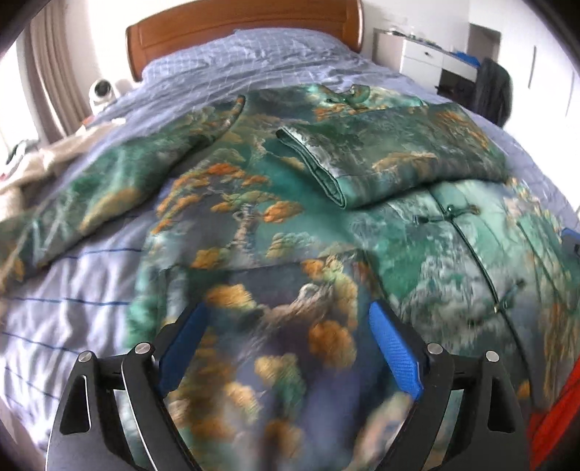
Which is nearer to us in this shot, the point at (268, 109) or the point at (106, 334)? The point at (106, 334).
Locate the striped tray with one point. I can't find the striped tray in this picture.
Does the gap between the lens and the point at (257, 68) exceed 100cm? Answer yes or no. No.
